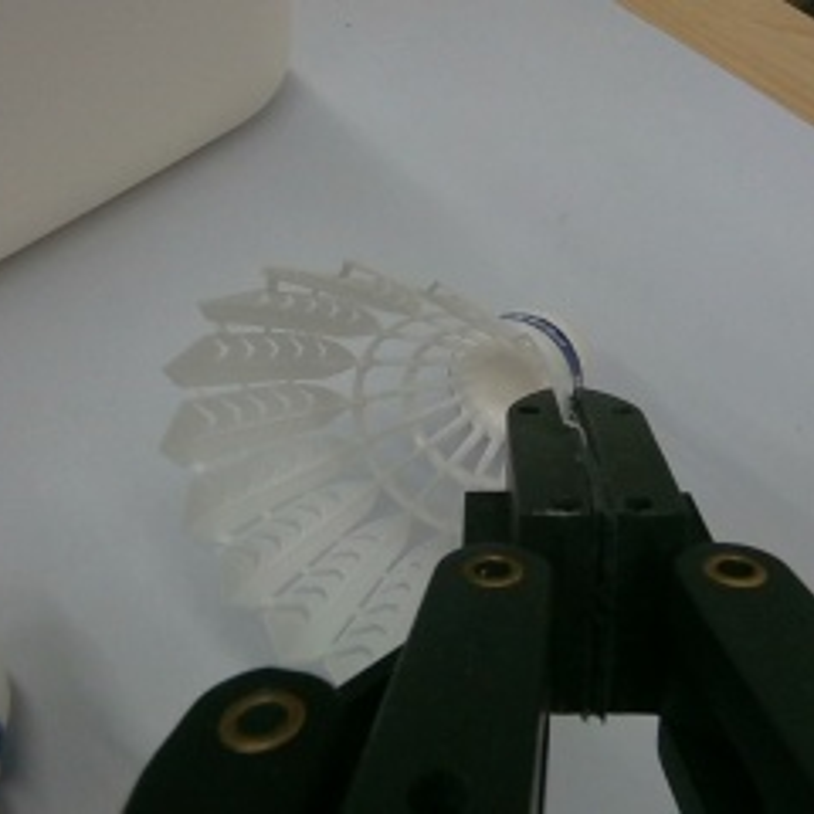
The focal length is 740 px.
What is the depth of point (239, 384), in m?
0.162
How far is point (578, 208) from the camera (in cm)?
21.2
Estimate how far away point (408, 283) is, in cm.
19.0
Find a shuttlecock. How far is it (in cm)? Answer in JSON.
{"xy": [357, 374], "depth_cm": 15.9}
